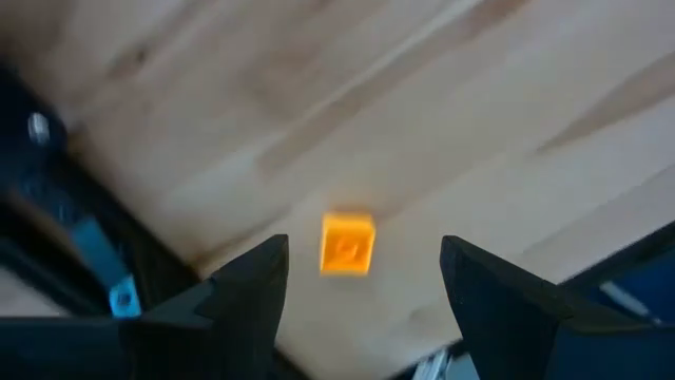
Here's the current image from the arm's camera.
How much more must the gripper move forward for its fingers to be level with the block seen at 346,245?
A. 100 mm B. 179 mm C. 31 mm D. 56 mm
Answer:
A
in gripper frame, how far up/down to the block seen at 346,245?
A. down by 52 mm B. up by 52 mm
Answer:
A
